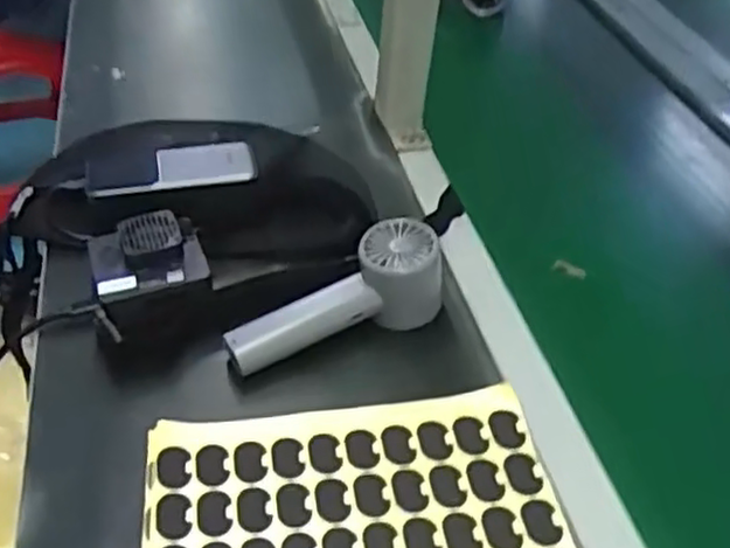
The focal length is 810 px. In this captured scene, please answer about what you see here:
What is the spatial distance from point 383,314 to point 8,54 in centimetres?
128.9

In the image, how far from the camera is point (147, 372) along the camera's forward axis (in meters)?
0.54

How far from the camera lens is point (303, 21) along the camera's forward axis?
1075 mm

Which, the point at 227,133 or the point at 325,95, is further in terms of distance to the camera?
the point at 325,95

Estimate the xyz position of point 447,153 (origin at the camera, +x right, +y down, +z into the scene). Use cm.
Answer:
(13.0, -18.9, 129.7)

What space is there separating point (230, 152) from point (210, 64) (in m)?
0.65

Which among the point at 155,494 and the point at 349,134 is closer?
the point at 155,494

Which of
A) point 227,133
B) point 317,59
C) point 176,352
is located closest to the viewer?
point 176,352

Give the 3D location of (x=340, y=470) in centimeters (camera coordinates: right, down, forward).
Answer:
(-1.5, 11.4, 46.8)

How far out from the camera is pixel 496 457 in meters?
0.47

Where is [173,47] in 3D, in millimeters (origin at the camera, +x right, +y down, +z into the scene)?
(-294, -346, 1247)

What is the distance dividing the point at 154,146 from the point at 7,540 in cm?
44.5

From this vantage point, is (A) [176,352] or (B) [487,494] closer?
(B) [487,494]

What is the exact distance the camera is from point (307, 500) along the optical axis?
453mm

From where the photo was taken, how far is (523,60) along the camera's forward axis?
1.09 m

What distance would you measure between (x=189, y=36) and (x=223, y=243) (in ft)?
2.26

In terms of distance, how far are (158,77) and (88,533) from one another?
38.14 inches

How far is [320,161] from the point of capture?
65.8 centimetres

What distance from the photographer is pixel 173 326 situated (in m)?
0.55

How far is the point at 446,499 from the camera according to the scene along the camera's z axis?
0.46 meters

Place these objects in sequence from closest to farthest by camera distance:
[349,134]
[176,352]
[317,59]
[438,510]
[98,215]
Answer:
[438,510], [176,352], [98,215], [349,134], [317,59]

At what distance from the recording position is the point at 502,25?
3.417 feet

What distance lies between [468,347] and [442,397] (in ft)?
0.18
